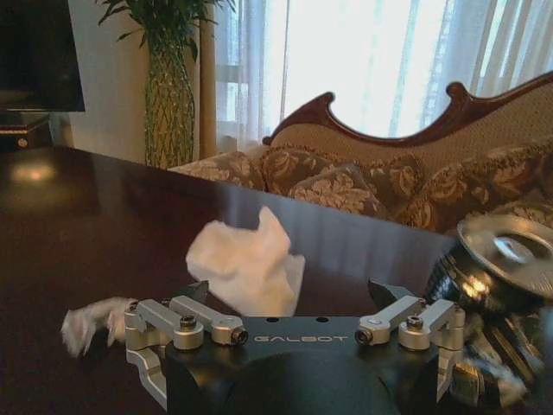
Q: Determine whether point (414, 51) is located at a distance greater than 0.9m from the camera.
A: yes
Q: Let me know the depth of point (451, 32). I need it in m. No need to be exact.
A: That's 1.8m.
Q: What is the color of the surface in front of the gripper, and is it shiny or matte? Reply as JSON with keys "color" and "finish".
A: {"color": "dark brown", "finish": "shiny"}
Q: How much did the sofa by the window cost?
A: The photo can't tell me what the sofa cost.
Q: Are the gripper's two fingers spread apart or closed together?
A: The gripper's two fingers are spread apart.
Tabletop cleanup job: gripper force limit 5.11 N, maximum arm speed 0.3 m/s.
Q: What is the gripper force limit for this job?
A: 5.11 N
